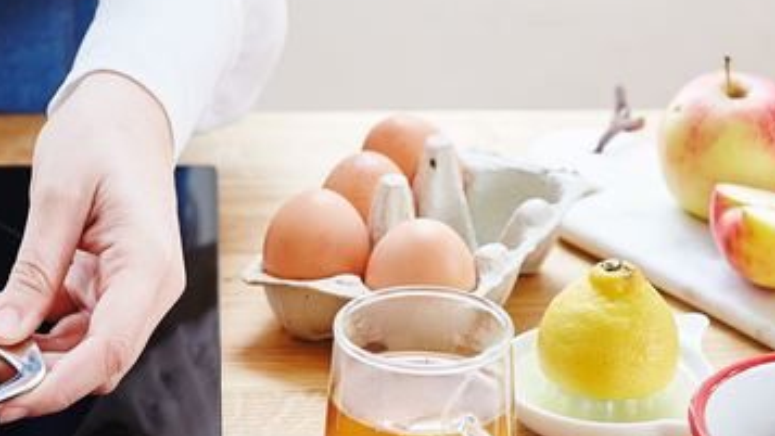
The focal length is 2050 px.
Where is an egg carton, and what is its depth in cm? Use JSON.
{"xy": [452, 204], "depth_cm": 106.8}
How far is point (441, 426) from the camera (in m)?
0.825
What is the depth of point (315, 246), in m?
1.010
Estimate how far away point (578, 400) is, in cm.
93.7
